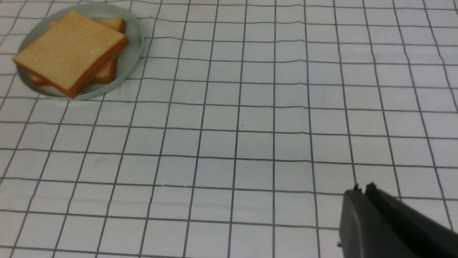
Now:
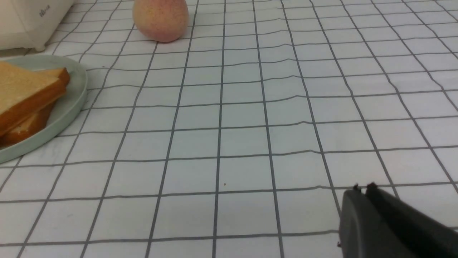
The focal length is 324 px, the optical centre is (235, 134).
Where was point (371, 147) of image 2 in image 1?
[343, 107]
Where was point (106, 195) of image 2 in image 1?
[167, 126]
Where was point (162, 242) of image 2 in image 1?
[204, 158]
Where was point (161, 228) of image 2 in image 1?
[203, 151]
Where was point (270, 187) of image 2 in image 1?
[271, 130]
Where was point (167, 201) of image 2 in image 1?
[206, 134]
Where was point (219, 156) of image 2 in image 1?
[240, 105]
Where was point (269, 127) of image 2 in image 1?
[276, 84]
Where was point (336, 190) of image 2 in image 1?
[312, 135]
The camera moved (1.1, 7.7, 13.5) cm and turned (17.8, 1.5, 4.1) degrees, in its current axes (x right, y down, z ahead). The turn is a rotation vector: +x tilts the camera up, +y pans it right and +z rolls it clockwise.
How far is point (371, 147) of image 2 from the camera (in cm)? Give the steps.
Match in image 1: (343, 107)
Lens distortion: small
Without the rotation = (343, 107) rotated by (-17.8, -1.5, -4.1) degrees = (337, 201)
Parallax in y = 201 - 147 = 54 px
Pixels from centre = 201 - 134 = 67 px
Depth = (focal length * move down - pixels from centre * move ahead) / parallax = (324 * 7.7 - 67 * 13.5) / 54 = (2494.8 - 904.5) / 54 = 1590.3 / 54 = 29.4 cm
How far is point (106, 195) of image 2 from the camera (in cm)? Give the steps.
Match in image 1: (167, 126)
Lens distortion: small
Without the rotation = (167, 126) rotated by (-17.8, -1.5, -4.1) degrees = (158, 235)
Parallax in x = 158 - 106 = 52 px
Pixels from centre = 158 - 235 = -77 px
Depth = (focal length * move right - pixels from centre * move ahead) / parallax = (324 * 1.1 - (-77) * 13.5) / 52 = (356.4 - (-1039.5)) / 52 = 1395.9 / 52 = 26.8 cm
